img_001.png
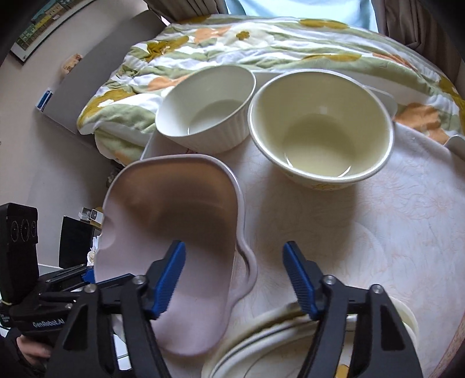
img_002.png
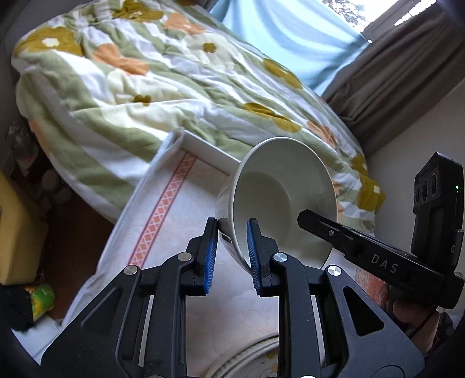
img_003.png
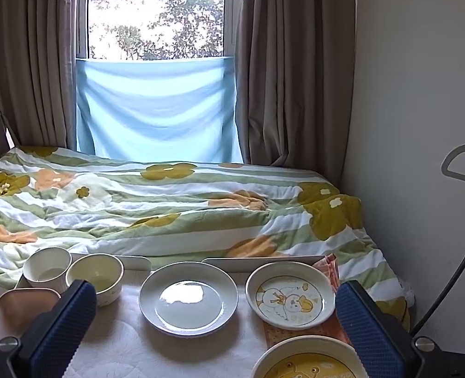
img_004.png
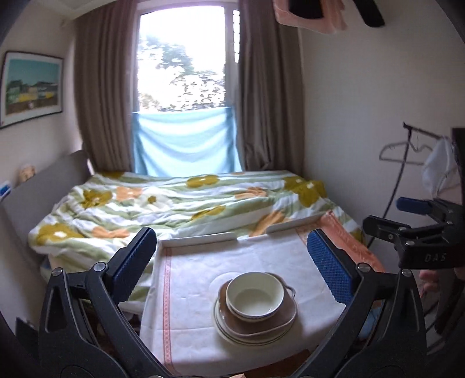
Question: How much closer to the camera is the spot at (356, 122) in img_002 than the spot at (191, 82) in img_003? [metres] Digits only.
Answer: 0.525

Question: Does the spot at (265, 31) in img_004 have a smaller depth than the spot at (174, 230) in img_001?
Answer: no

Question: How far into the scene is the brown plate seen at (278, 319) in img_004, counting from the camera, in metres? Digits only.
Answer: 0.237

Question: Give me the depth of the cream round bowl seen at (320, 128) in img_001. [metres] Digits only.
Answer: 0.148

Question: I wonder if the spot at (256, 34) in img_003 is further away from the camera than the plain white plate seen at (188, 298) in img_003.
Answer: yes

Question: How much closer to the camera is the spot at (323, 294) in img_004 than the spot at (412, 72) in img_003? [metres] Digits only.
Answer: 0.514

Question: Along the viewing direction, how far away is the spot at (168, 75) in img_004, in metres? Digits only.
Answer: 1.398

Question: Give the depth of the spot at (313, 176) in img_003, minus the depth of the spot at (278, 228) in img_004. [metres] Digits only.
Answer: 0.809

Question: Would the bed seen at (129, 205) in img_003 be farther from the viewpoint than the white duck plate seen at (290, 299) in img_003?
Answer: yes

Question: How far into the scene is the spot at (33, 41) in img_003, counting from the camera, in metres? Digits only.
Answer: 1.156

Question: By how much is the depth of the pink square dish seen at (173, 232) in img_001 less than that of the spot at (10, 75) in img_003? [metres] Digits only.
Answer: 1.021

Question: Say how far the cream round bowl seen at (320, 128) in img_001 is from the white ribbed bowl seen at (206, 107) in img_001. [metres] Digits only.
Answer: 0.140

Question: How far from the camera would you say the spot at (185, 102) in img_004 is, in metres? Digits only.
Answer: 1.536

